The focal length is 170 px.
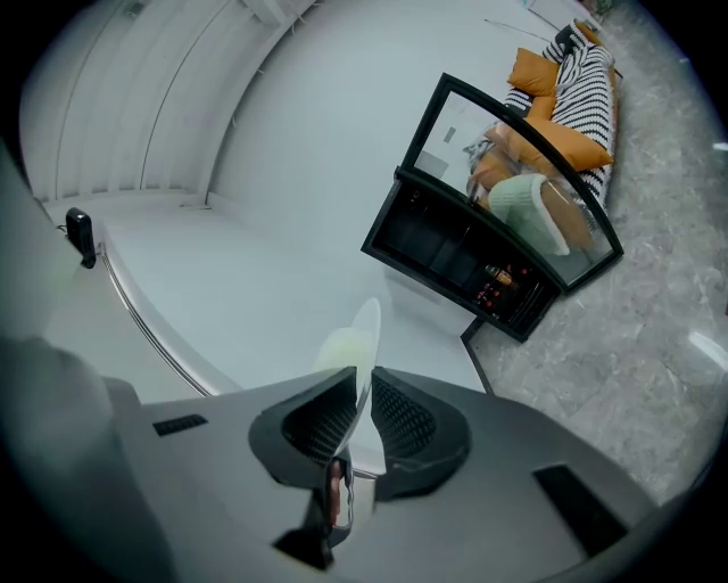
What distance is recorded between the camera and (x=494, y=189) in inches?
28.04

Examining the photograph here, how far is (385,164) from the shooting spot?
100.7 cm

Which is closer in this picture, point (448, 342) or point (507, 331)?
point (507, 331)

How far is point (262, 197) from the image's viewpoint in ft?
4.03

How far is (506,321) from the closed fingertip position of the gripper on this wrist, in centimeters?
102.3

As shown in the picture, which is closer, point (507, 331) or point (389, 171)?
point (507, 331)

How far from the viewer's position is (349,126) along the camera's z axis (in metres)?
0.96

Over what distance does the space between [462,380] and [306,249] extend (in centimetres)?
135.5

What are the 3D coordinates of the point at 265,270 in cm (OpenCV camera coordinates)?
(-58.2, -9.6, 93.3)

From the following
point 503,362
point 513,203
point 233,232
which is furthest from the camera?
point 233,232

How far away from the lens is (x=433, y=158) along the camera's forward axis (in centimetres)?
51.1

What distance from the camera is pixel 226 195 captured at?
4.210ft

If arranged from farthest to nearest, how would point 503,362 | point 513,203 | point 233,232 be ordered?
point 233,232
point 503,362
point 513,203

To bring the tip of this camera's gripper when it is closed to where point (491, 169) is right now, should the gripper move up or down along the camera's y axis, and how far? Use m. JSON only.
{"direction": "up", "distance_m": 0.693}

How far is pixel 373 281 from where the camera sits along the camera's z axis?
125.3 cm

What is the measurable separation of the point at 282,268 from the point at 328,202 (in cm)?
56.7

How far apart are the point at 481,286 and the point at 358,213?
0.92 metres

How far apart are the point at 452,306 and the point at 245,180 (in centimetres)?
202.6

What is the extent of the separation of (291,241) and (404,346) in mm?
1120

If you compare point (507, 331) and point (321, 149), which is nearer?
point (507, 331)

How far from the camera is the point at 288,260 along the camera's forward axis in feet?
3.74

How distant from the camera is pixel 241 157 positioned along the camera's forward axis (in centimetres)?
114.8

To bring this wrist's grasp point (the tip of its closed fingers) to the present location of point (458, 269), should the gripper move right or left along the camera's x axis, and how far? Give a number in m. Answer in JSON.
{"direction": "right", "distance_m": 0.581}

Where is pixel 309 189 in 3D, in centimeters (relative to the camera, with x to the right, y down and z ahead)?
(-40.1, -71.9, 114.5)

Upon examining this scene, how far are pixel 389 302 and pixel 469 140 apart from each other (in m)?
1.25

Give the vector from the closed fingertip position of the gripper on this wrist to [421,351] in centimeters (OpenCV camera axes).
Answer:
(32.6, 30.8, 79.6)

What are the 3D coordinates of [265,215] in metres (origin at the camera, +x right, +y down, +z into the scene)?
(-0.825, -0.593, 1.267)
